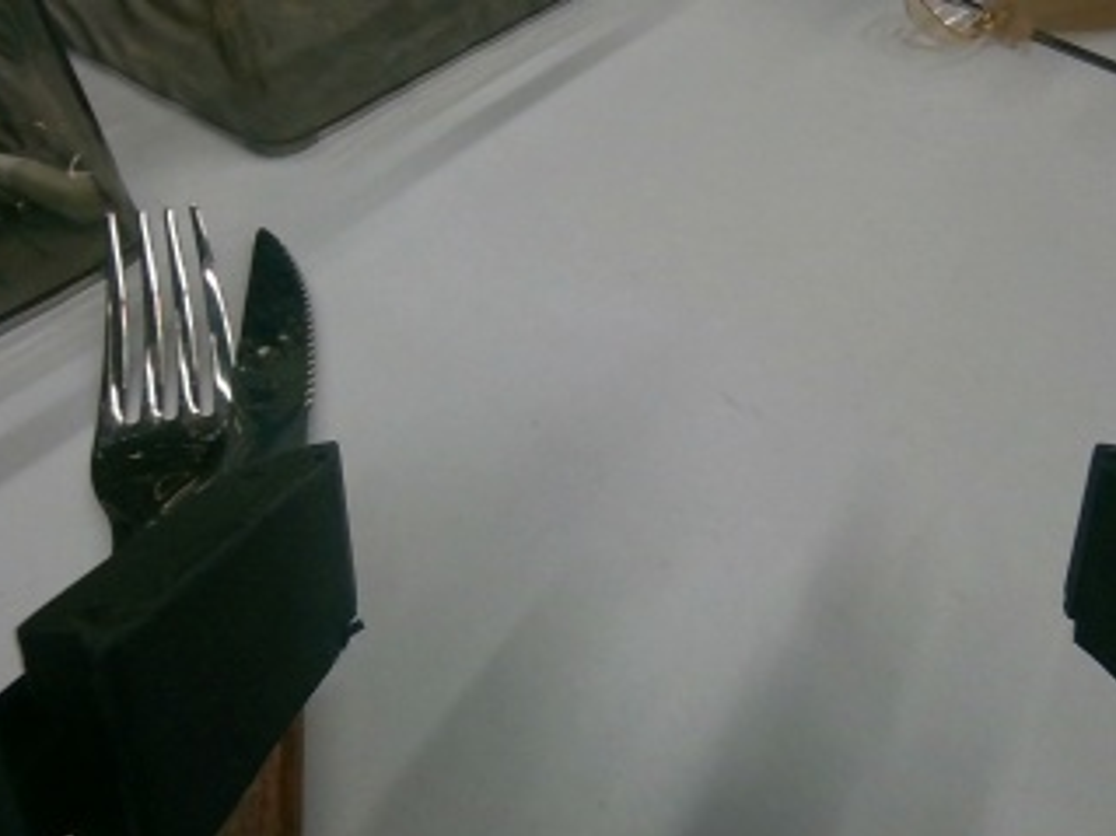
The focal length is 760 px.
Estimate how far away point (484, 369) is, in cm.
16.4
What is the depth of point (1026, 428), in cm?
17.4
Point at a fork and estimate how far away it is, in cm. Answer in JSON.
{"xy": [162, 407], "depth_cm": 14.5}
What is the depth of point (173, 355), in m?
0.15
